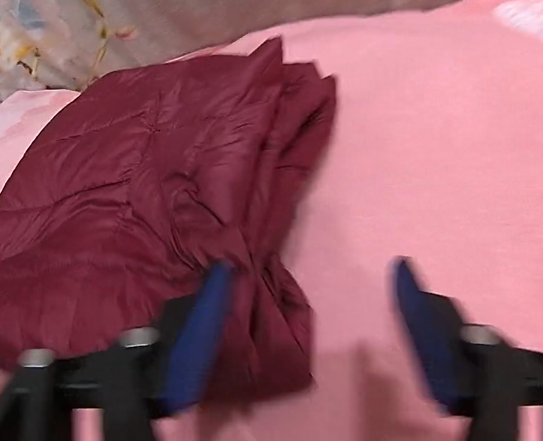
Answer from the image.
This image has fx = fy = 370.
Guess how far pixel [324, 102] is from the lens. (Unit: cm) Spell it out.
Twenty-six centimetres
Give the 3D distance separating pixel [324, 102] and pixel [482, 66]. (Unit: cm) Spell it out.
Fifteen centimetres
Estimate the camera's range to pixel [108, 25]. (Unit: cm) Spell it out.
Forty-four centimetres
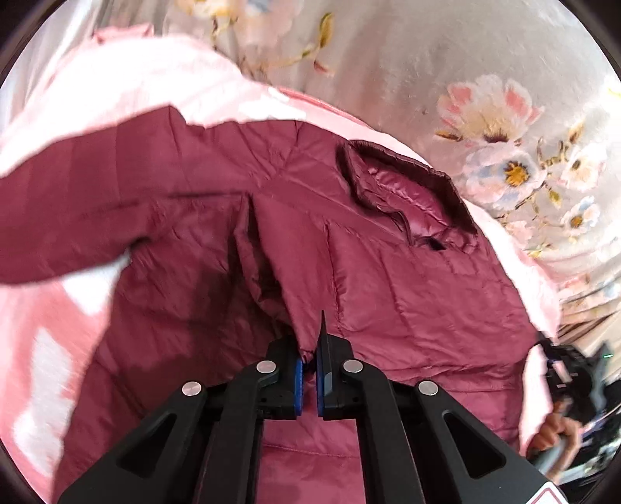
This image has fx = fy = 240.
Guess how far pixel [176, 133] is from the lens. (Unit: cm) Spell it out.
Eighteen centimetres
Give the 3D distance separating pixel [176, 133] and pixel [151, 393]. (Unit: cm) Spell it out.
Twenty-one centimetres
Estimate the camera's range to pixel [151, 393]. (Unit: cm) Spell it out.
Ten centimetres
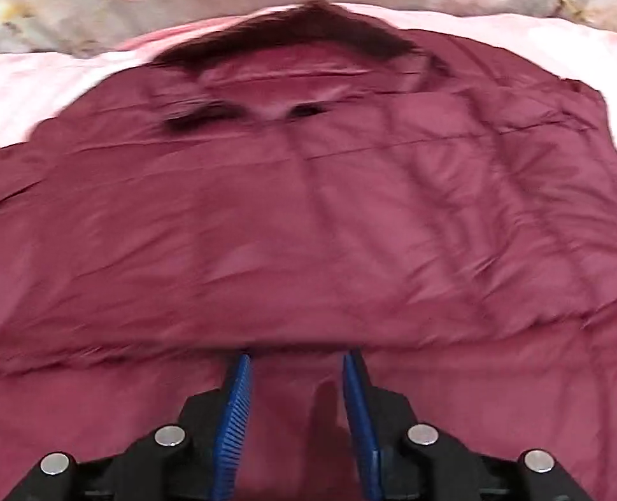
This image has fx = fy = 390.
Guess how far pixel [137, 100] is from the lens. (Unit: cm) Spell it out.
Thirty-two centimetres
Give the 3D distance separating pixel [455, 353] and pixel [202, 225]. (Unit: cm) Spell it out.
Fifteen centimetres
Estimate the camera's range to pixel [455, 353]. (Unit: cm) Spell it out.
Fourteen centimetres
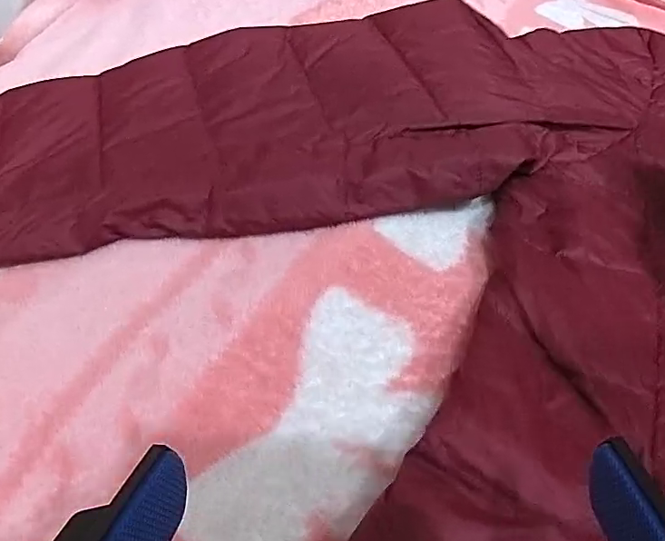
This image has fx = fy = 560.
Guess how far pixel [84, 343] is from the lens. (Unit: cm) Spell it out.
Twenty centimetres
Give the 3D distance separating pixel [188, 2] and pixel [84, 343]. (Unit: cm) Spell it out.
Twenty-six centimetres
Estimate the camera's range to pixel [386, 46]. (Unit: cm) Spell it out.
Thirty-two centimetres
